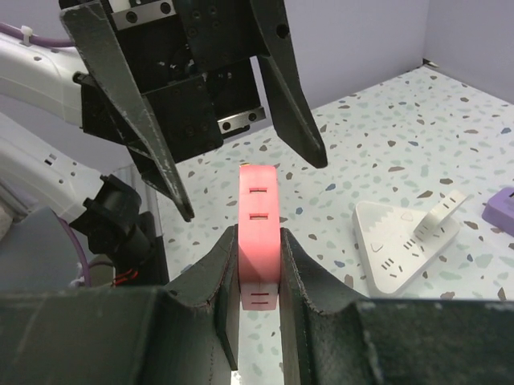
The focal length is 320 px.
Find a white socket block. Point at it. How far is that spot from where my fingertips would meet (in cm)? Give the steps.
Where the fingertips would meet: pixel (260, 235), depth: about 14.9 cm
White socket block: pixel (401, 233), depth: about 40.7 cm
Forward = object depth - fingertip depth = 40.7 - 14.9 = 25.8 cm
Right of the fingertips: about 18.1 cm
Down from the fingertips: about 2.8 cm
Total distance = sqrt(forward^2 + right^2 + down^2) = sqrt(25.8^2 + 18.1^2 + 2.8^2) = 31.6 cm
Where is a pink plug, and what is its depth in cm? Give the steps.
Pixel: (259, 204)
Edge pixels: (259, 165), (259, 310)
Span in pixels = 310 - 165 = 145 px
Physical span: about 6.2 cm
Depth = focal length * physical span / span in pixels = 320 * 6.2 / 145 = 13.7 cm
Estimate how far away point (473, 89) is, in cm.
65.9
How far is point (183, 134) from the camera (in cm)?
20.6
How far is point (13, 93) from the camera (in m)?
0.29
